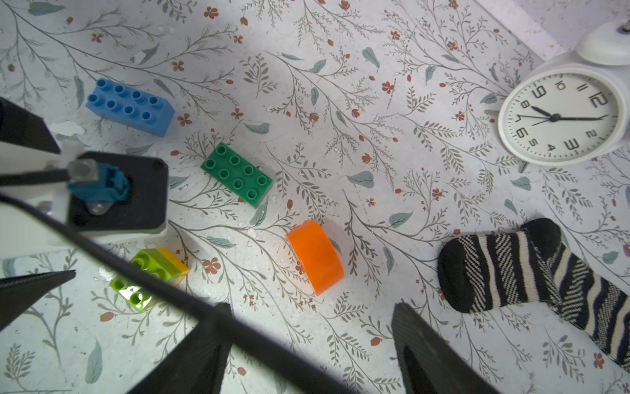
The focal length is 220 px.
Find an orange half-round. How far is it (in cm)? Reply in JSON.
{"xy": [315, 260], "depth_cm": 19.5}
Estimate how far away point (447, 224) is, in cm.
26.7
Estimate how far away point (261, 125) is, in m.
0.253
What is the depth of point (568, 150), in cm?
24.7
